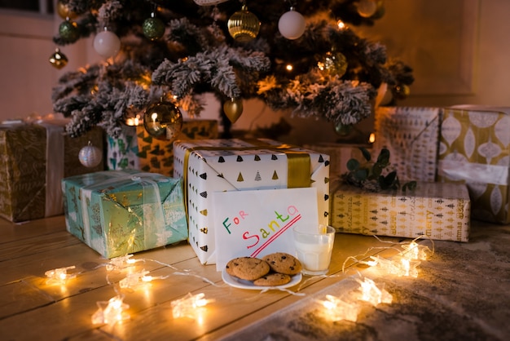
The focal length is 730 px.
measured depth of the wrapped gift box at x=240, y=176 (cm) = 147.0
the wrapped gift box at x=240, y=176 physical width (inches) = 11.8
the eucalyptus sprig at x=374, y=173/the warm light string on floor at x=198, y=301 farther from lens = eucalyptus sprig
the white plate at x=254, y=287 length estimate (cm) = 14.4
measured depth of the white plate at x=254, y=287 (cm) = 132.8
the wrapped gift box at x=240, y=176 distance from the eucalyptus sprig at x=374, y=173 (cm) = 36.7
